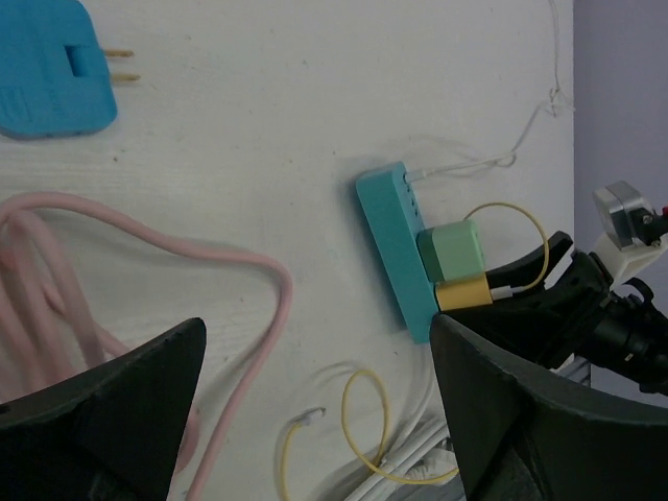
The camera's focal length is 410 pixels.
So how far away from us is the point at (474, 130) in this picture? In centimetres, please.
Roughly 47.6 cm from the viewpoint.

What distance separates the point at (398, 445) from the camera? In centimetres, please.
Its depth is about 39.0 cm.

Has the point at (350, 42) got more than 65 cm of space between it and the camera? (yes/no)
no

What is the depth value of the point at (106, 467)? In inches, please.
Roughly 3.2 in from the viewpoint.

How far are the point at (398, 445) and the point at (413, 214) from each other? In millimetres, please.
roughly 224 mm

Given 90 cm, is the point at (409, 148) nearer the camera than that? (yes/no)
yes

